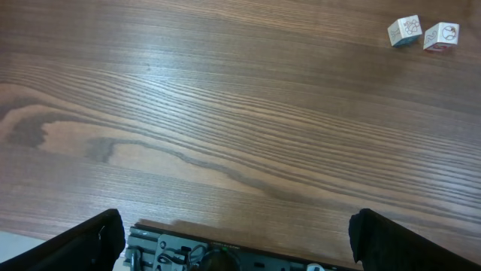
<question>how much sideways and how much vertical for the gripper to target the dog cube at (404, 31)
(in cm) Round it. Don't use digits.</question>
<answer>Twenty-four centimetres right / five centimetres up.</answer>
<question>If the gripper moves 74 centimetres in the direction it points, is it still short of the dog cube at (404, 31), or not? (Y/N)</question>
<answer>N.</answer>
